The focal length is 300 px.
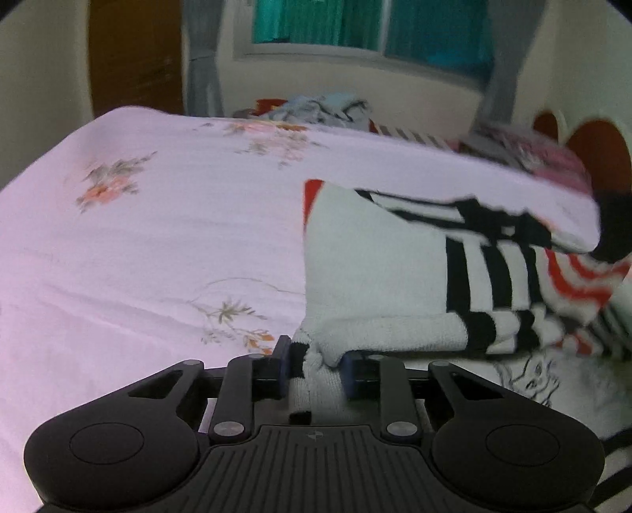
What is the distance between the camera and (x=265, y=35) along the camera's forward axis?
1.350m

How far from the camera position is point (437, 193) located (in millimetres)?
333

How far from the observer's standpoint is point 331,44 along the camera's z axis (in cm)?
139.5

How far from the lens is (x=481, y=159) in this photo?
3.785 feet

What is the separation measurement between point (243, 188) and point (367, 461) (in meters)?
0.282

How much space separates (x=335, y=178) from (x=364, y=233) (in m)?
0.125

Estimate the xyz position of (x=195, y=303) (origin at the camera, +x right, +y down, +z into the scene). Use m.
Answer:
(-0.076, 0.019, 0.174)

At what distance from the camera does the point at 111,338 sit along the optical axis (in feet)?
0.482

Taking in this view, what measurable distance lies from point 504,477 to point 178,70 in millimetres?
2101

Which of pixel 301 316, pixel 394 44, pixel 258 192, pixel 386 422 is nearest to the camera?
pixel 386 422

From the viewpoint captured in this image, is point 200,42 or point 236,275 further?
point 200,42

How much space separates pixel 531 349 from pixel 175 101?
2097 millimetres

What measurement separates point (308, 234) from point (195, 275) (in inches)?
3.60

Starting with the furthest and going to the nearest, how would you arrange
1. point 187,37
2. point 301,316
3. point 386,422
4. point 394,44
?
point 394,44
point 187,37
point 301,316
point 386,422

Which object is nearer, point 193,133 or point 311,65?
point 193,133

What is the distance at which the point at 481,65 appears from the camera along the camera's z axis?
136.0 centimetres

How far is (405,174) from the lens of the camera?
362 mm

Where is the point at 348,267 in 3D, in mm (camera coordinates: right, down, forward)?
(22, -3, 204)

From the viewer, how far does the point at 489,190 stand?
1.226 ft

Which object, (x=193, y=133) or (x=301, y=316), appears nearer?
(x=301, y=316)

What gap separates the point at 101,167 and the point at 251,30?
1.644 metres

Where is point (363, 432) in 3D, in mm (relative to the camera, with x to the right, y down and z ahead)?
(11, 37, 60)

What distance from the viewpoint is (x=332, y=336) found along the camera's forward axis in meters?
0.147
